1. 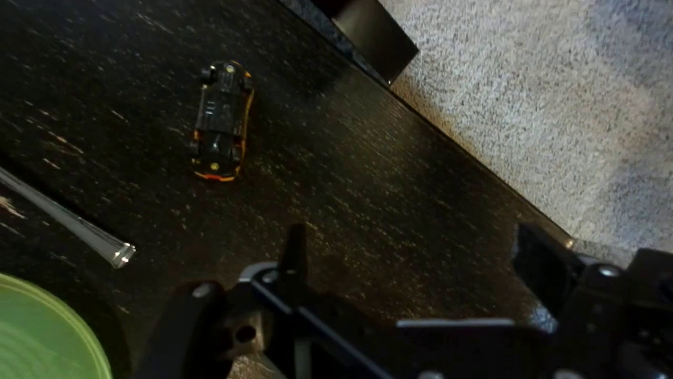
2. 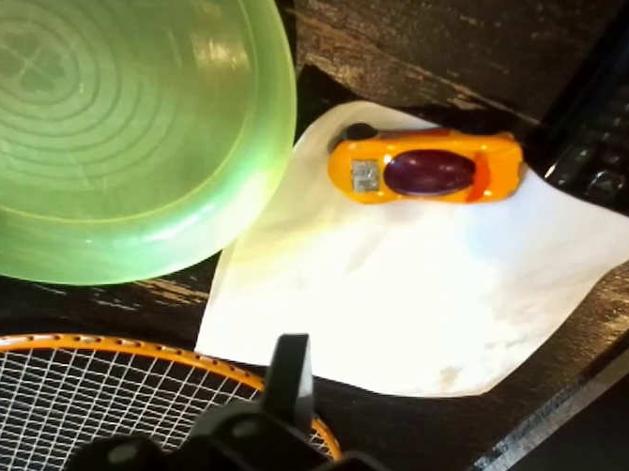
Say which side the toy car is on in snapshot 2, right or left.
right

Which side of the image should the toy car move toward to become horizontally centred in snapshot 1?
right

